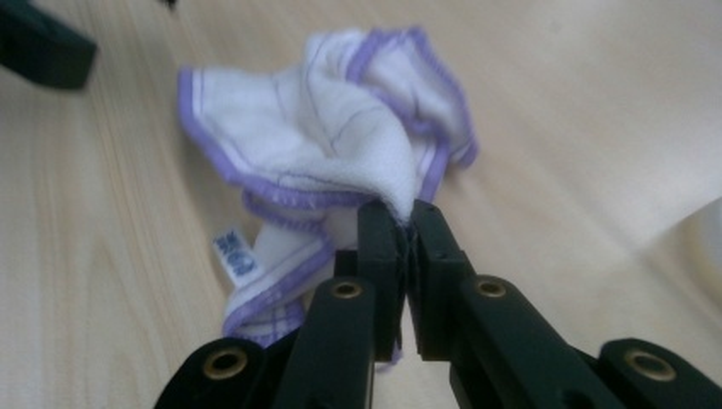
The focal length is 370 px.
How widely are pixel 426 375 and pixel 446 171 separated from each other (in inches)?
4.02

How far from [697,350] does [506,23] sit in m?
0.23

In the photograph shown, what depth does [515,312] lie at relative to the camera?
0.06 meters

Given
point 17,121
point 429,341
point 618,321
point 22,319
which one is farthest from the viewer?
point 17,121

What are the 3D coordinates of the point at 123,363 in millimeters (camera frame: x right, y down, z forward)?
(-85, 57, 132)

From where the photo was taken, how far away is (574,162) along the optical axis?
210mm

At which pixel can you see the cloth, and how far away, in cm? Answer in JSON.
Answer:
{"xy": [327, 140], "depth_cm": 13.8}

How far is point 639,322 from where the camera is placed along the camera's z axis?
0.531 ft

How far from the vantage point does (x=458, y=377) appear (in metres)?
0.07

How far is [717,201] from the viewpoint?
6.91 inches

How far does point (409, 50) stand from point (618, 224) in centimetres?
13.9

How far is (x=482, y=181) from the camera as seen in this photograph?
0.640 ft

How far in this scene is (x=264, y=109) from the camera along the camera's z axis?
6.44 inches

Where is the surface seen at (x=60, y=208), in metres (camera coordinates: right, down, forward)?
(-0.131, 0.001, 0.160)

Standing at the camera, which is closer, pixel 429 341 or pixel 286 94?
pixel 429 341

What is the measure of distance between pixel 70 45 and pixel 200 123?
55mm

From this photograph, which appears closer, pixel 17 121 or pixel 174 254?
pixel 174 254

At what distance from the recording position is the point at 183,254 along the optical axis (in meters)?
0.16
